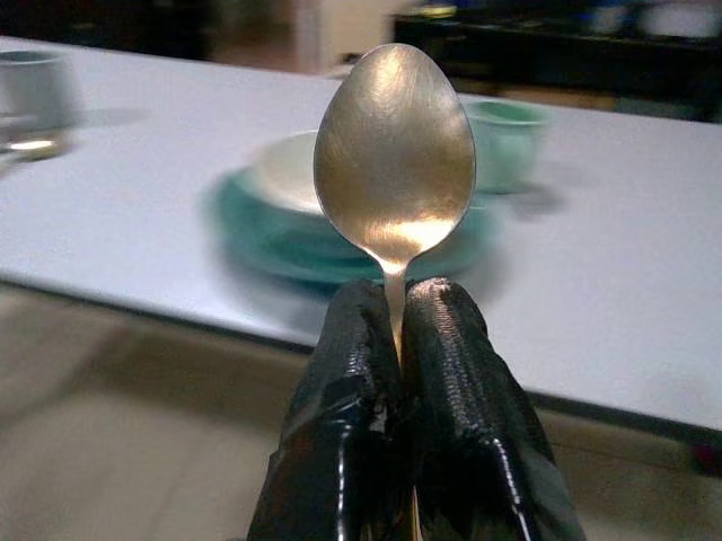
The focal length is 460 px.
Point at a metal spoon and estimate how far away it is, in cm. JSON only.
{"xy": [394, 153], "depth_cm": 11.7}
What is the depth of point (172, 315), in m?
0.289
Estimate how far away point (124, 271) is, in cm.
31.9
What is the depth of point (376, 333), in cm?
7.0
